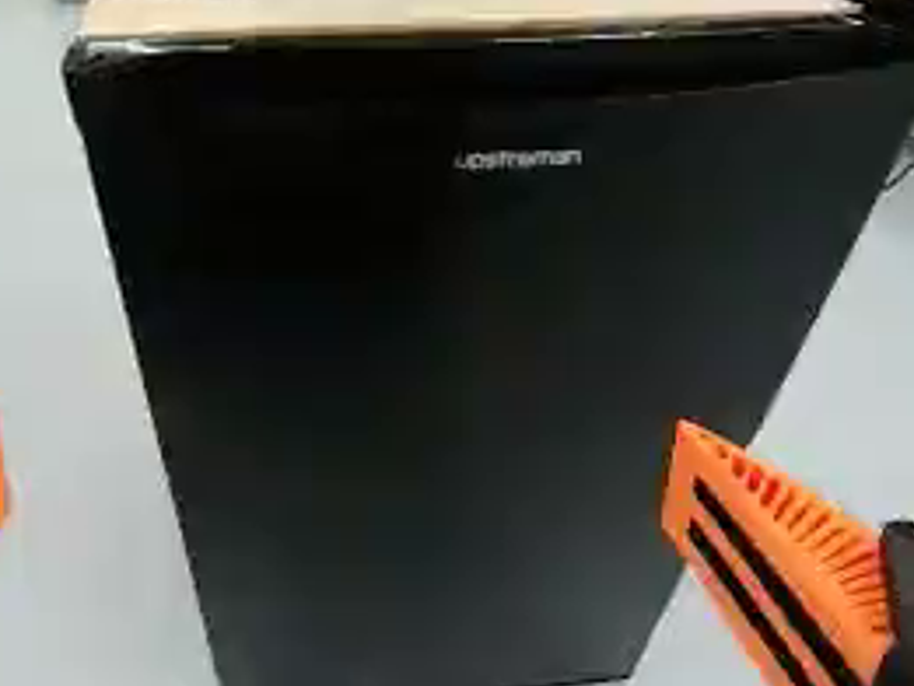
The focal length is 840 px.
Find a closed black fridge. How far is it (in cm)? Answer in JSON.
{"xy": [485, 327], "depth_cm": 55.1}
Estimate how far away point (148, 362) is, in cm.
56.2
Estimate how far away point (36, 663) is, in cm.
95.7
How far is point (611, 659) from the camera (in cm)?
89.6
